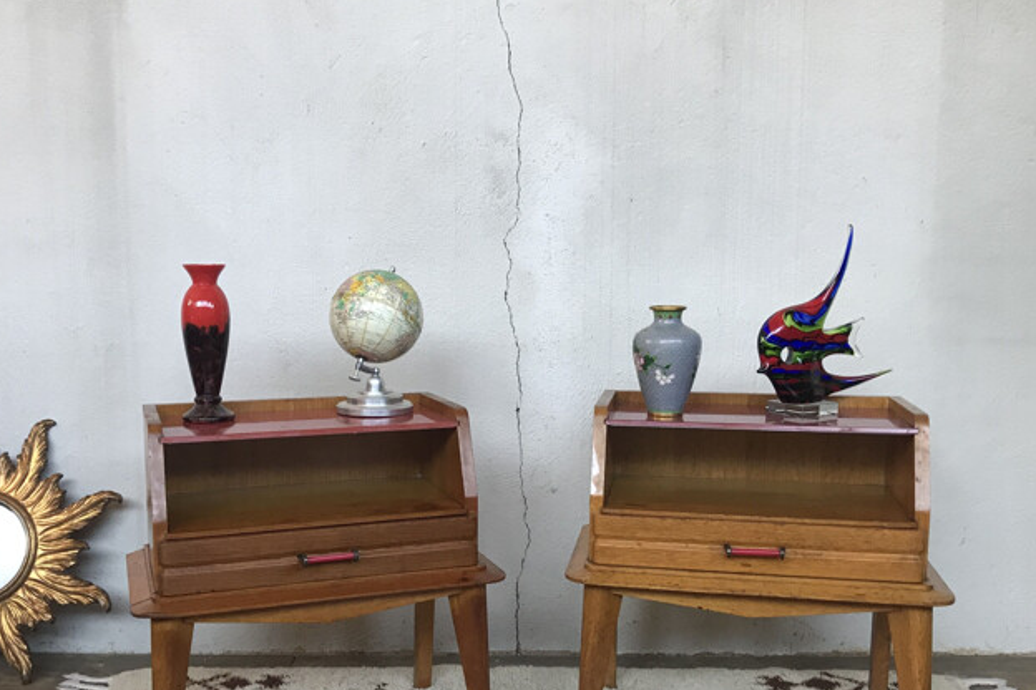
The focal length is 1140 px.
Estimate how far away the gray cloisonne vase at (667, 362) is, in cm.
287.7
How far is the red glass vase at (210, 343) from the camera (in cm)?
279.9
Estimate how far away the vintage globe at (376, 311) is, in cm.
285.7
